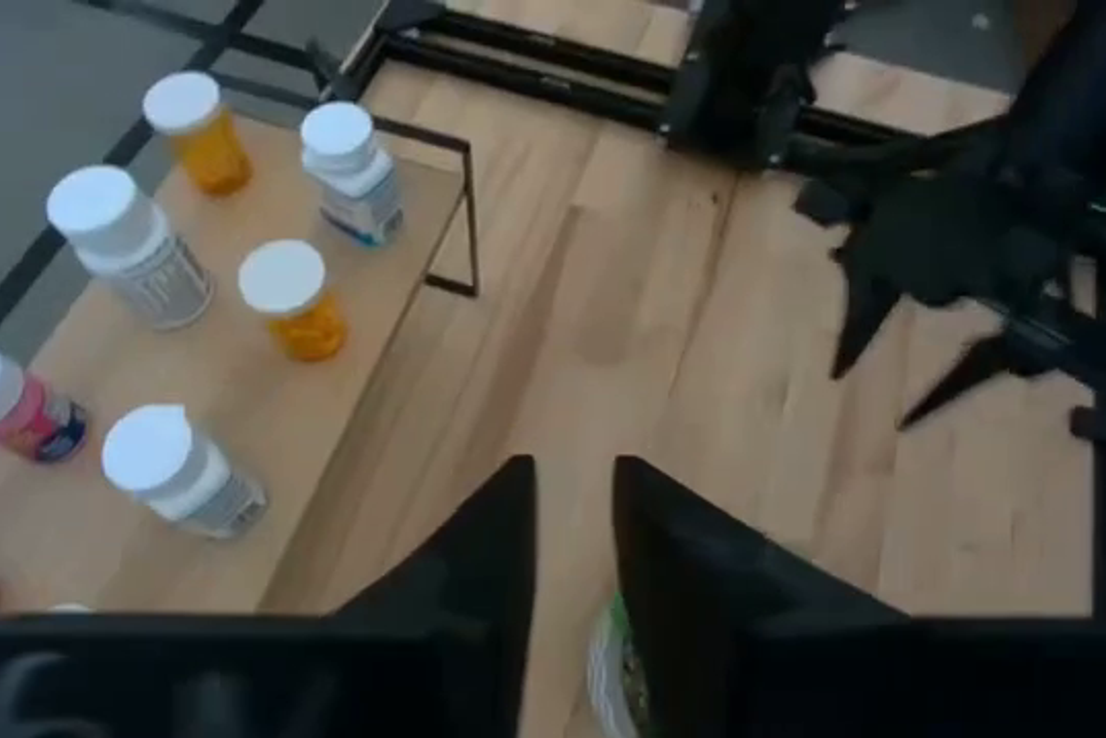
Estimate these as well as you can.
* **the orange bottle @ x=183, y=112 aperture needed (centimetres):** 4
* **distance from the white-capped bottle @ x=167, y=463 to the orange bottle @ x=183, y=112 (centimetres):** 22
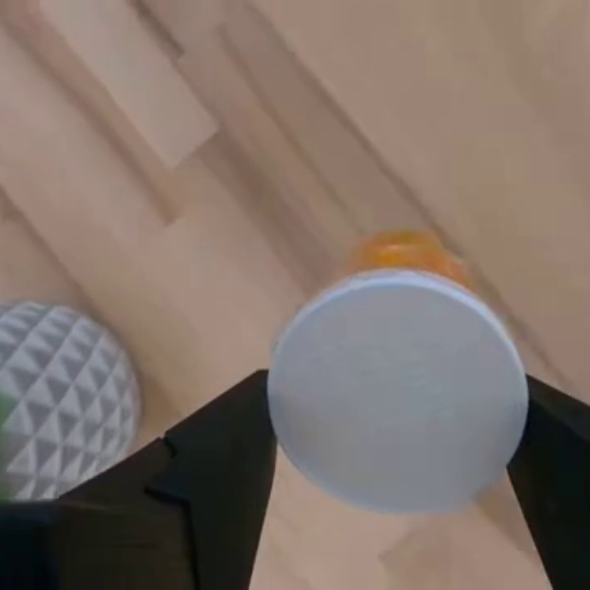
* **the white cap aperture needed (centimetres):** 4
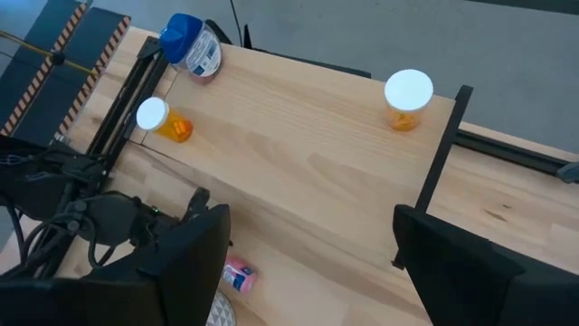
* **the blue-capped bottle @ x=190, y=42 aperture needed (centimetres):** 9
